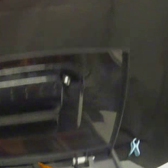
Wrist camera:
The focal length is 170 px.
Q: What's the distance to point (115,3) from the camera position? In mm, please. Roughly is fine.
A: ~743 mm.
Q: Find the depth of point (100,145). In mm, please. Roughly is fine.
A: ~384 mm.
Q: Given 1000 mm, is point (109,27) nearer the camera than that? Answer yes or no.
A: Yes.
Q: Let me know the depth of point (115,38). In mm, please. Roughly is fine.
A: ~812 mm.
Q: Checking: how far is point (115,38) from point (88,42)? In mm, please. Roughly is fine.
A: ~148 mm.
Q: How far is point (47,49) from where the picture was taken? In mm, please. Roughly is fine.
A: ~719 mm.
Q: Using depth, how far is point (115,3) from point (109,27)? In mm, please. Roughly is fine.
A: ~141 mm.
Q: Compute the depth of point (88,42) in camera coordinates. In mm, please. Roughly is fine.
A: ~772 mm.
